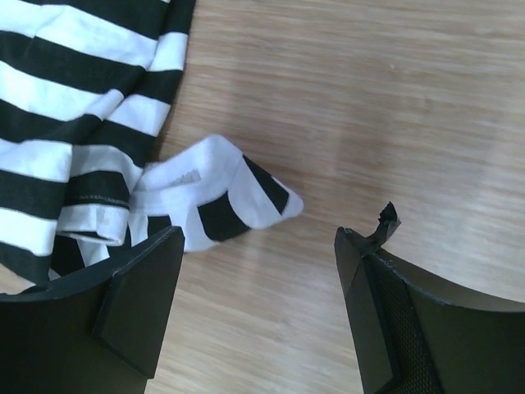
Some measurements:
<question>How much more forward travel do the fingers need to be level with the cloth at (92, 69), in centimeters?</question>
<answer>about 7.1 cm</answer>
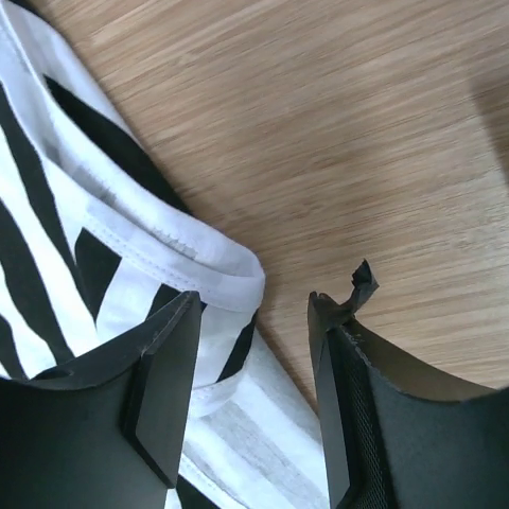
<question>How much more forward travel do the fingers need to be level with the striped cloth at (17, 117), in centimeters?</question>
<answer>about 6.2 cm</answer>
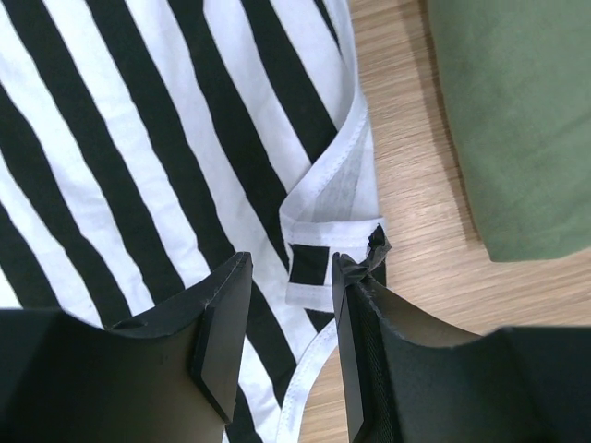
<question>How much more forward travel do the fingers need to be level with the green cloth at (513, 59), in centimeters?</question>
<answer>about 6.3 cm</answer>
